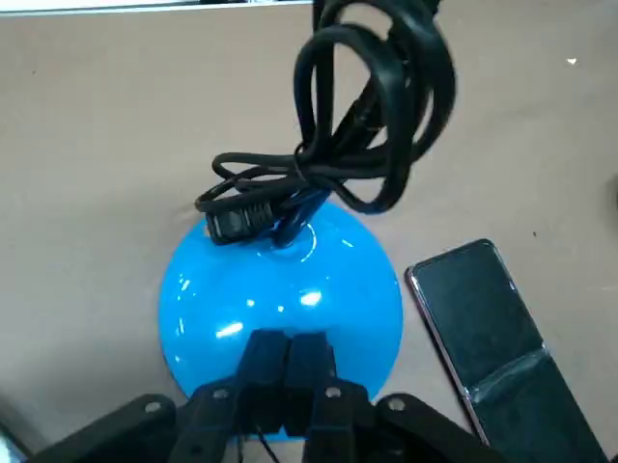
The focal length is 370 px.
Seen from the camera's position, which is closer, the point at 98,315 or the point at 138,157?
the point at 98,315

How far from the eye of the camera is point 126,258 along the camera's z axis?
0.202 m

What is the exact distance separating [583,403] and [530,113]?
0.237 m

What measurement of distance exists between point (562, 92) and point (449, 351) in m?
0.287

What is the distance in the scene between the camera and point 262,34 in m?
0.277

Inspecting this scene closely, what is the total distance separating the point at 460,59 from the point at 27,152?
13.10 inches

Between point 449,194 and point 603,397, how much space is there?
6.85 inches

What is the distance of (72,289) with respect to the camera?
190 mm

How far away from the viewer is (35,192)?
200mm

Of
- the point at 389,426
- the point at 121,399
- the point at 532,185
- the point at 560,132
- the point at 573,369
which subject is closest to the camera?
the point at 389,426

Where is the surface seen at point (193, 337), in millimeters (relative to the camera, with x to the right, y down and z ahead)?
(-60, 52, 189)

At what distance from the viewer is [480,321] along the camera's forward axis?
241 millimetres

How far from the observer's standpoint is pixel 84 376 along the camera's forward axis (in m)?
0.179

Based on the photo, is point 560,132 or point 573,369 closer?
point 573,369

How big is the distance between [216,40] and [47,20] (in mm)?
103

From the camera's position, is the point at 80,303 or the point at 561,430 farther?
the point at 561,430

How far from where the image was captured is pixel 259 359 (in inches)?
4.45

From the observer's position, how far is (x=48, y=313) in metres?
0.184

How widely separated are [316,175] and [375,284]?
0.119 m

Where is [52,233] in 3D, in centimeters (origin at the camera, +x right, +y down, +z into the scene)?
(-13.7, -0.1, 19.6)

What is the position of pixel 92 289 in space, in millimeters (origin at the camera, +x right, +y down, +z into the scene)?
(-114, 28, 192)

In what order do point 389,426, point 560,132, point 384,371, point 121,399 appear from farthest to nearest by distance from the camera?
point 560,132 > point 384,371 > point 121,399 > point 389,426

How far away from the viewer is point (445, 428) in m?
0.083
